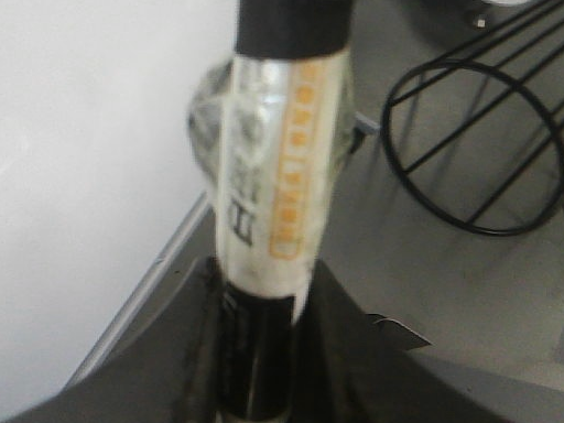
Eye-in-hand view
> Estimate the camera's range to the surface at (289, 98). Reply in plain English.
About 7.4 cm.
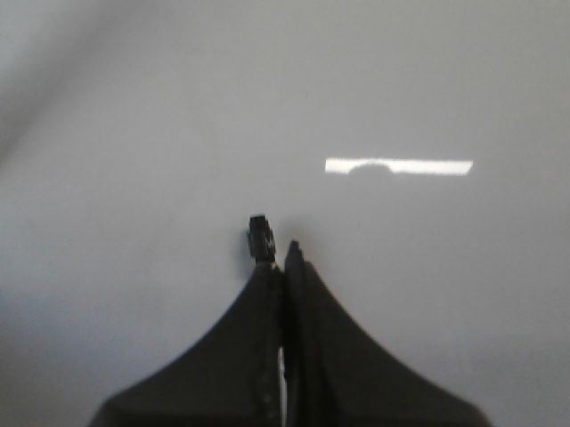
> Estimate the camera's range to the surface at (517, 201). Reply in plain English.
About 37.3 cm.
